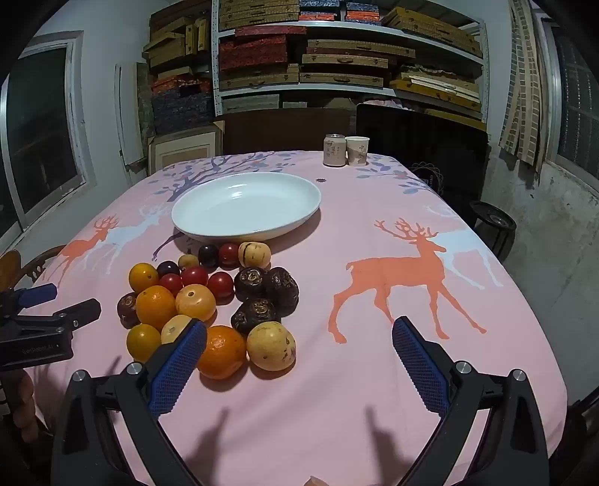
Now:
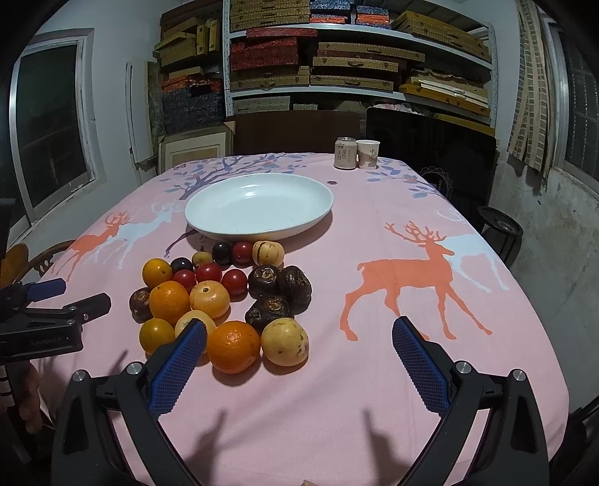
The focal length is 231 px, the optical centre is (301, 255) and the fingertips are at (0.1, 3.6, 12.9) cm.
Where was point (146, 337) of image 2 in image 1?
[132, 344]
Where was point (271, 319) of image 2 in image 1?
[257, 323]
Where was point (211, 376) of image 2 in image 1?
[199, 382]
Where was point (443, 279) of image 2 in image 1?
[435, 277]
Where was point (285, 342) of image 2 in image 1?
[270, 347]
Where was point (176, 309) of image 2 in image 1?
[162, 314]
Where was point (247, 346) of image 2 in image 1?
[232, 351]
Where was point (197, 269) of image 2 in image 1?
[184, 273]
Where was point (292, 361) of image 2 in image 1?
[278, 366]
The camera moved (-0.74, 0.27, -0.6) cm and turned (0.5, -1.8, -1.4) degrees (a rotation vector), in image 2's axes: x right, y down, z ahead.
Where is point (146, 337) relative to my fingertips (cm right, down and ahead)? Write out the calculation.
In image 1: (132, 344)
Lens distortion: too large to triangulate
Depth: about 16.4 cm
Right of the camera: about -14.0 cm
Down from the camera: about 7.5 cm
From the fingertips = (right, down, depth) - fingertips = (-14.0, 7.5, 16.4) - (0.1, 3.6, 12.9) = (-14.1, 3.9, 3.5) cm
Between the fingers? no
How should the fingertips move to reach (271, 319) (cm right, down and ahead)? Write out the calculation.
In image 1: (257, 323)
Lens distortion: small
Without the rotation = (257, 323) rotated by (-0.5, 1.8, 1.4) degrees = (263, 324)
Disparity in x = 263 - 271 = -8 px, too small to triangulate
Depth: about 20.1 cm
Right of the camera: about -2.6 cm
Down from the camera: about 5.8 cm
From the fingertips = (right, down, depth) - fingertips = (-2.6, 5.8, 20.1) - (0.1, 3.6, 12.9) = (-2.7, 2.2, 7.2) cm
Between the fingers? no
